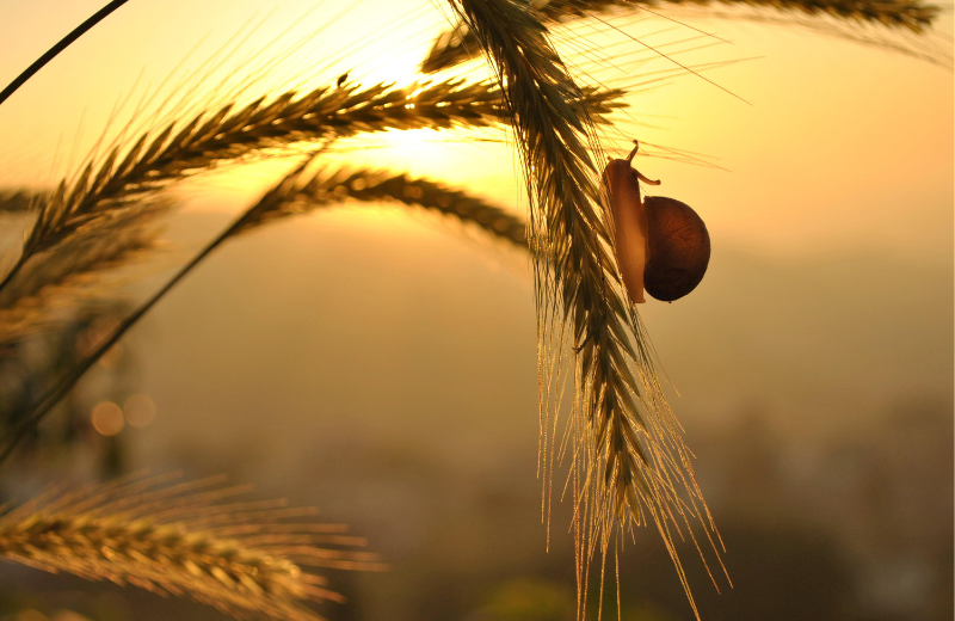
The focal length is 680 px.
[INFO] the brown shell at pixel (675,248) len (inches): 0.6
[INFO] distance from camera to the brown shell at pixel (675,248) (inches): 3.7
